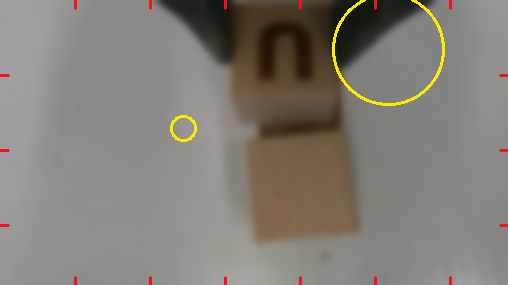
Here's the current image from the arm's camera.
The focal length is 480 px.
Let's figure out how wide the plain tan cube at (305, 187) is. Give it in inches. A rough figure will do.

1 inch, roughly.

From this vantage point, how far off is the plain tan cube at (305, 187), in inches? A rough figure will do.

5 inches.

